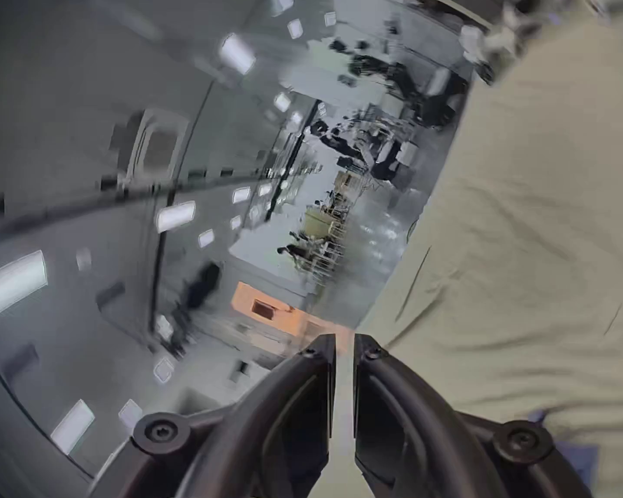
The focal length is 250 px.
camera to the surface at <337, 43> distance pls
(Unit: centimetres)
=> Its depth is about 203.8 cm.
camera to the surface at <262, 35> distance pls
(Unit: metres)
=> About 4.771 m from the camera.
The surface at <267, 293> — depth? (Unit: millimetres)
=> 7354 mm from the camera.
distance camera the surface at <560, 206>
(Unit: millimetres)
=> 259 mm.
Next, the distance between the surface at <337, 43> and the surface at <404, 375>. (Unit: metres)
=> approx 3.008 m
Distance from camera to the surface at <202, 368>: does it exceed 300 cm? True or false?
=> True.
